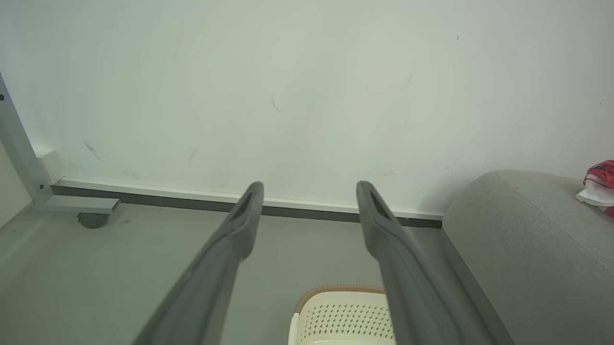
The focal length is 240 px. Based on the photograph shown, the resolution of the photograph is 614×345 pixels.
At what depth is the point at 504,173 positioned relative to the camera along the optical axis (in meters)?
0.594

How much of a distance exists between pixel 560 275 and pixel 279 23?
0.728 meters

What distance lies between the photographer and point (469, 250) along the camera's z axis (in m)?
0.594

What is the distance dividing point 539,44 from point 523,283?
0.574 meters

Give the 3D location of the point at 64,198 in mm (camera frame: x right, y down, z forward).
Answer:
(-612, 38, 557)

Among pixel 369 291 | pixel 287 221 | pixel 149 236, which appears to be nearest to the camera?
pixel 369 291

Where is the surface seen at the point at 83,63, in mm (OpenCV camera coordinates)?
(-489, -262, 480)

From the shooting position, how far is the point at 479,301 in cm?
55.4

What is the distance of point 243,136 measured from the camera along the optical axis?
23.88 inches

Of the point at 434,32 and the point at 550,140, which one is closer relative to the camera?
the point at 434,32

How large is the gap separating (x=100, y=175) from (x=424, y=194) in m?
0.969

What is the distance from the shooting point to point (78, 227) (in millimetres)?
585

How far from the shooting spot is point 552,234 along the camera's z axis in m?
0.436

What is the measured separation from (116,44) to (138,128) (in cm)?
18.6

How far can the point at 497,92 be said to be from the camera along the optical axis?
1.962 ft

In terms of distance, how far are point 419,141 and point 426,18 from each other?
29.8 cm

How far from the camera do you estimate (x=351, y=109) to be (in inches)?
23.36

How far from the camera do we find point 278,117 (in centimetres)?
58.8

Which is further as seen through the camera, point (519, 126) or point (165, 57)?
point (519, 126)

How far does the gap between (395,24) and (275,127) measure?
0.357m

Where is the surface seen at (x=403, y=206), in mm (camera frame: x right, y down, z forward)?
(325, 79, 792)

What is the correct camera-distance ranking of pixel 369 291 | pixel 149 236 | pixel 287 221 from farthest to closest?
pixel 287 221 > pixel 149 236 > pixel 369 291
